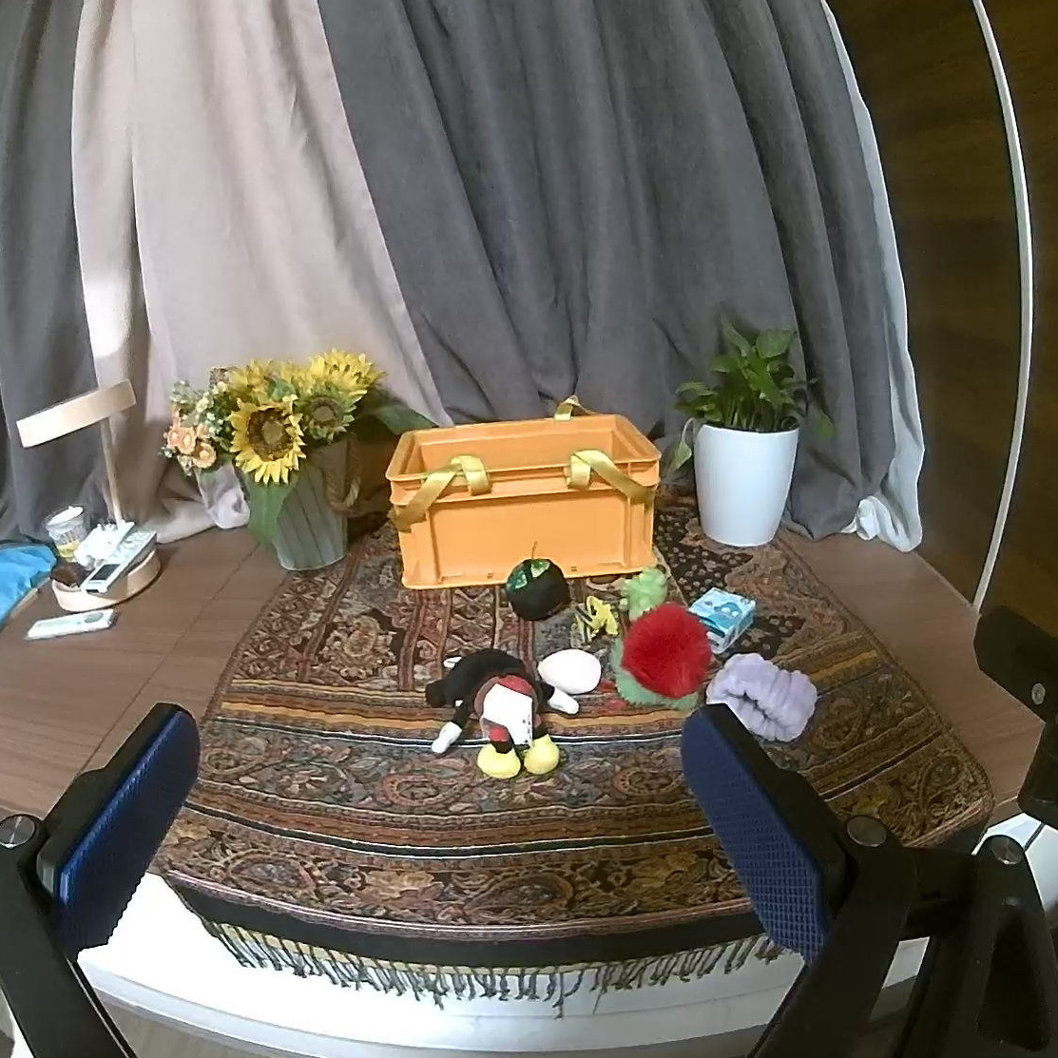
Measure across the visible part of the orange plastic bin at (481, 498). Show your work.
Real span ≈ 28.8 cm
Opposite edges: (389, 512), (655, 489)
Span in pixels = √((655 - 389)² + (512 - 489)²) = 267 px
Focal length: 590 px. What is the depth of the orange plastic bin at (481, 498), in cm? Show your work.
Depth = focal length · real span / span in pixels = 590 · 28.8 / 267 = 63.6 cm
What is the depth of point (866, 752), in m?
0.355
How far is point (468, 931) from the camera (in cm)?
30.4
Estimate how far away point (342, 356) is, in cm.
71.8
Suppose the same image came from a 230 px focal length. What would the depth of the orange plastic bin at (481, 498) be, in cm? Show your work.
Depth = focal length · real span / span in pixels = 230 · 28.8 / 267 = 24.8 cm
